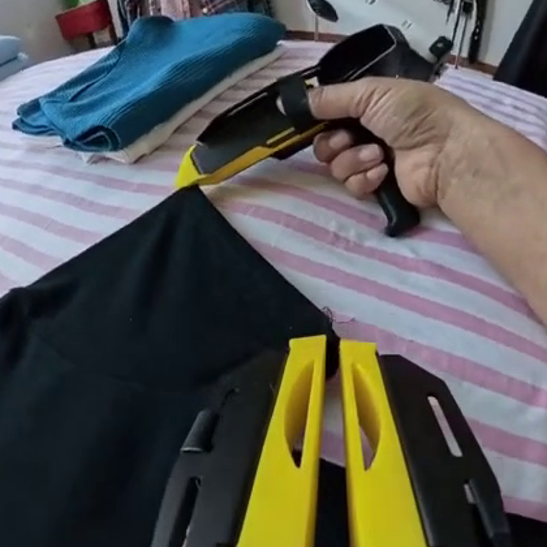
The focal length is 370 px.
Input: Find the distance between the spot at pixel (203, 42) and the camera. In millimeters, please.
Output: Approximately 633 mm.
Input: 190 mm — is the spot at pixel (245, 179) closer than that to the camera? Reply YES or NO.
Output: NO
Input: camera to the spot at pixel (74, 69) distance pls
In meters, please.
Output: 0.900 m.
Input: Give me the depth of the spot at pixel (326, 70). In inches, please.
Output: I'd estimate 10.1 in.
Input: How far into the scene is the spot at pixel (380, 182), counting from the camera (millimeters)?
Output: 276 mm, roughly.
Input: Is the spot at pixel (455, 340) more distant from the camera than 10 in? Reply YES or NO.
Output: NO
